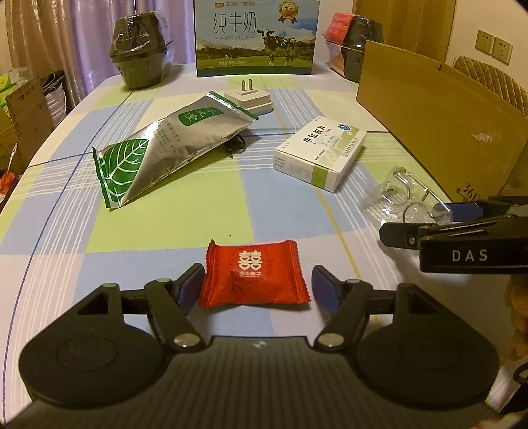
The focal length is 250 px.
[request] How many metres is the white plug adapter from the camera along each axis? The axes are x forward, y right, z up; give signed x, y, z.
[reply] (0.331, -0.003, 0.155)
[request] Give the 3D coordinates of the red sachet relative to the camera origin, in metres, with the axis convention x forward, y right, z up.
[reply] (0.137, -0.004, -0.036)
